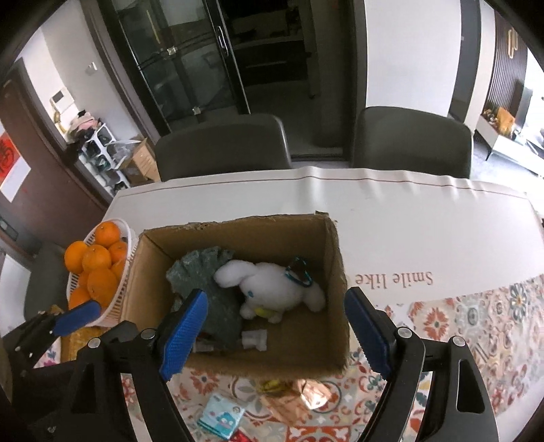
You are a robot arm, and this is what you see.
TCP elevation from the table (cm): 19.0
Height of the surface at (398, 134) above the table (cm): 5.4
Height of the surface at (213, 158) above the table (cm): 3.7
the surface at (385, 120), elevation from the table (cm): 8.3
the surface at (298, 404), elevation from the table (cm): 3.6
